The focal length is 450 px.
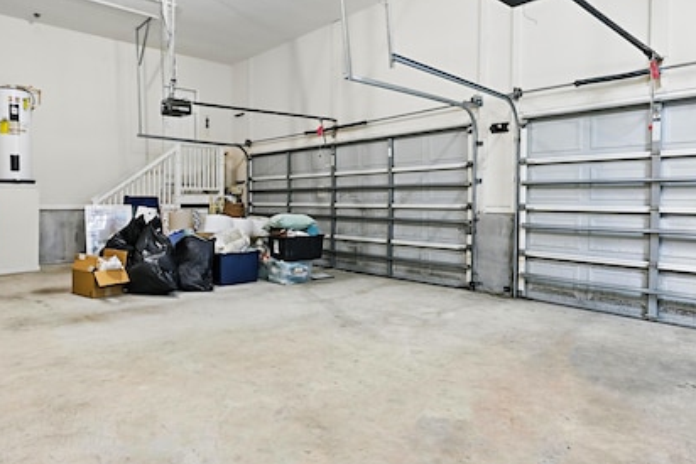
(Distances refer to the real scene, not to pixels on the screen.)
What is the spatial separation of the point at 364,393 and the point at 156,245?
2.77 m

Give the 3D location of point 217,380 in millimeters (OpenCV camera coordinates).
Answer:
(-674, 745, 2267)

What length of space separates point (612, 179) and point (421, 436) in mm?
3239

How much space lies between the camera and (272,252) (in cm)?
511

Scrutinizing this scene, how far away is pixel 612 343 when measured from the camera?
3339 millimetres

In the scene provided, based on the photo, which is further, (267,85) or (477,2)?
(267,85)

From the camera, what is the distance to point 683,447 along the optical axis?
6.48 ft

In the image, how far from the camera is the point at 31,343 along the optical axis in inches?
104

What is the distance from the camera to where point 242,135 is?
26.4ft

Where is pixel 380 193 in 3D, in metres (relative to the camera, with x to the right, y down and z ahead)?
(0.37, -0.51, 5.90)

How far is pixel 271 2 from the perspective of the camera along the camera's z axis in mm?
5642

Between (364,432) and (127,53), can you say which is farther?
(127,53)

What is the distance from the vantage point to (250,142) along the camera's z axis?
7793 mm

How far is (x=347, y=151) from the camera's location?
20.6 feet

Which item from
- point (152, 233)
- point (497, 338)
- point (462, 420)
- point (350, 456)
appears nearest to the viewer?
point (350, 456)

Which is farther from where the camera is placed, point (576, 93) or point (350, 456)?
point (576, 93)

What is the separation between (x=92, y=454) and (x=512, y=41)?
4.87 m

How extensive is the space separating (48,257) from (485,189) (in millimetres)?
5888

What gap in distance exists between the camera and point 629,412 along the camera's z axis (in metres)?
2.25

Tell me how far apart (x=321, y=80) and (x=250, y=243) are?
272 cm

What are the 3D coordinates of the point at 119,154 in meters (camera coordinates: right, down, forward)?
(-3.68, -1.25, 6.73)

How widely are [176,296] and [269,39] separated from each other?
466 centimetres

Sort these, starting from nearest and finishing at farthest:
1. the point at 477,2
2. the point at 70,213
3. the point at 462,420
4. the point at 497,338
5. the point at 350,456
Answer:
the point at 350,456
the point at 462,420
the point at 497,338
the point at 477,2
the point at 70,213
